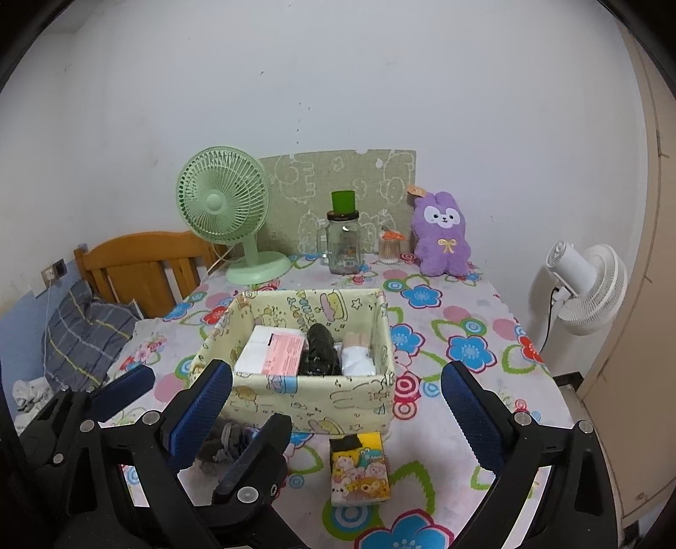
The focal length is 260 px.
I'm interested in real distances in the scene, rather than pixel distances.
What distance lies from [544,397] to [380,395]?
0.249m

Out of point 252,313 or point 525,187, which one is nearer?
point 252,313

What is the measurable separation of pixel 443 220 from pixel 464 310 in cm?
23.2

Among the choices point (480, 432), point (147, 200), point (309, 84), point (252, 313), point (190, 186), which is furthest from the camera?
point (147, 200)

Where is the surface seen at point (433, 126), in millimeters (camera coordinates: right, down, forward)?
(248, -417, 537)

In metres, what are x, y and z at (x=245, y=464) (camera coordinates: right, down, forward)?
(-0.032, 0.061, 0.072)

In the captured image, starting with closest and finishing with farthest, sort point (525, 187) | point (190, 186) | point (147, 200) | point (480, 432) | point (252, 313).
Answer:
point (480, 432)
point (252, 313)
point (190, 186)
point (525, 187)
point (147, 200)

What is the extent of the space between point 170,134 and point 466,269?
3.088 feet

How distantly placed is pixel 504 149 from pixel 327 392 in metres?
0.739

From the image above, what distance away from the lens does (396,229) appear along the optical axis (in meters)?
0.685

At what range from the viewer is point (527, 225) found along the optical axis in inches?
24.27

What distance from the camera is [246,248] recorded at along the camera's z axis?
62.0 cm

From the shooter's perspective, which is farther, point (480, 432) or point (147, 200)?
point (147, 200)

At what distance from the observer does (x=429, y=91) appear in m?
0.488

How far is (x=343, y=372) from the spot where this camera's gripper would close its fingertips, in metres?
0.162

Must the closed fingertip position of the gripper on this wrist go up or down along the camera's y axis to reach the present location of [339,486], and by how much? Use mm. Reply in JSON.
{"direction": "down", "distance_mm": 136}

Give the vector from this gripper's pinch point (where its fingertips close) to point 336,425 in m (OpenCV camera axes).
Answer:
(-0.001, 0.100, 0.107)

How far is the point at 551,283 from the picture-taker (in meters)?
0.684

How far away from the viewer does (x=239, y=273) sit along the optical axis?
61.1cm

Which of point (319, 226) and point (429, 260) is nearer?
point (429, 260)

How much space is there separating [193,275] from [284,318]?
0.612 m

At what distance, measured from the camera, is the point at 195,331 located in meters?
0.431

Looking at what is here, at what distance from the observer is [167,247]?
741 mm

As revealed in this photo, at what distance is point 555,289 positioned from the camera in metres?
0.547

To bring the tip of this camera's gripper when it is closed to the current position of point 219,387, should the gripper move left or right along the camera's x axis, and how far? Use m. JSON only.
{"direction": "left", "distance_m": 0.050}

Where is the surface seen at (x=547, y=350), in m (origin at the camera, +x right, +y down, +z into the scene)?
(0.876, 0.253, 0.794)

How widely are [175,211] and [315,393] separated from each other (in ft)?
2.605
